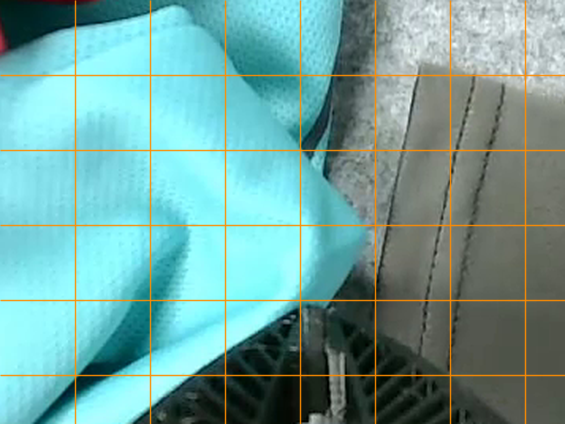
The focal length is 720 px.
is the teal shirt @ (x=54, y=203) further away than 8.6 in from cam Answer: no
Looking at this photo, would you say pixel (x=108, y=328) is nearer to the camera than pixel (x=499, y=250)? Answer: yes
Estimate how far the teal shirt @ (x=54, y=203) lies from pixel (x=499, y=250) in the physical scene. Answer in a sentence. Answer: The teal shirt @ (x=54, y=203) lies at a distance from pixel (x=499, y=250) of about 3.6 in.
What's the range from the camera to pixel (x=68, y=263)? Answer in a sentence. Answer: Pixel (x=68, y=263) appears at a camera distance of 4.9 in.
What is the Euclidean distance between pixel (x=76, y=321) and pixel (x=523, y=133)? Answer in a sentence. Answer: In the real scene, pixel (x=76, y=321) and pixel (x=523, y=133) are separated by 4.1 in, point to point.
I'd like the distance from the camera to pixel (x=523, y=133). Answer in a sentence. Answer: Looking through the camera, pixel (x=523, y=133) is about 6.3 in away.
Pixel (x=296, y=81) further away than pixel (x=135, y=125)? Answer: yes
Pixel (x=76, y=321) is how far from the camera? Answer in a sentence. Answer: Relative to the camera, pixel (x=76, y=321) sits at a depth of 4.8 in.
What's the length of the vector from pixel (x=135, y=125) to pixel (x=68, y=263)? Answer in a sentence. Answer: The estimated distance from pixel (x=68, y=263) to pixel (x=135, y=125) is 1.0 in.
